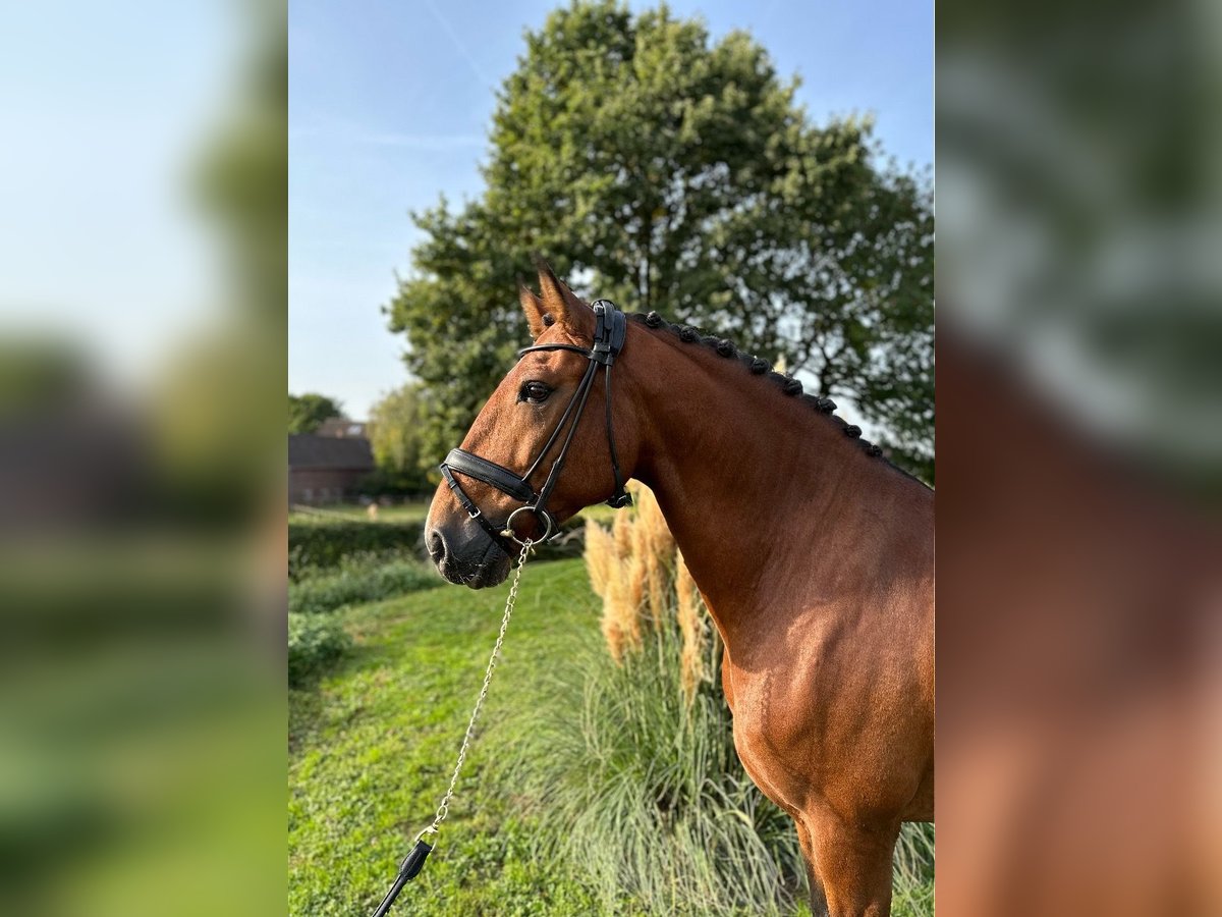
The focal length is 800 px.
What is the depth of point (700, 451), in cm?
162.3
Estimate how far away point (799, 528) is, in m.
1.605
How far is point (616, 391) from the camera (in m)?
1.587
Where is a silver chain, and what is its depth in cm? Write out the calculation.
Position in the image: (482, 692)
Endpoints: (435, 831), (528, 538)
Size in the image = √((528 - 435)² + (831 - 538)²) = 307 px
Physical size ≈ 57.0 cm
Depth = focal length × physical size / size in the image = 800 × 57.0 / 307 = 148.5 cm
